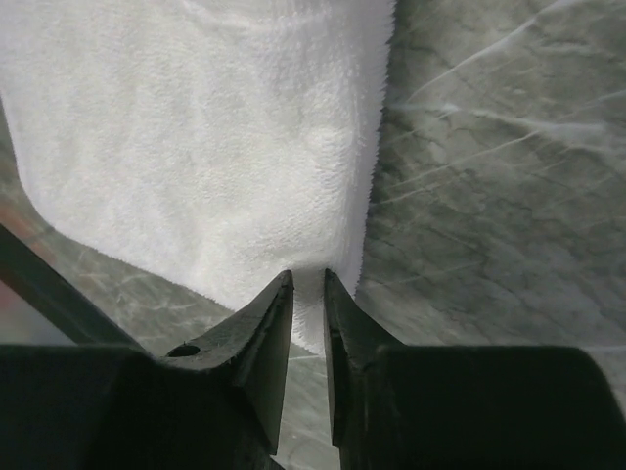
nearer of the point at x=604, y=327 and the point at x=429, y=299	The point at x=604, y=327.
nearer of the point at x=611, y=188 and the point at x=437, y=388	The point at x=437, y=388.
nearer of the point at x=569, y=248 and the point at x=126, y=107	The point at x=569, y=248.
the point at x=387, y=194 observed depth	5.3 in.
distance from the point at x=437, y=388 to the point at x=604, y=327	5.0 in.
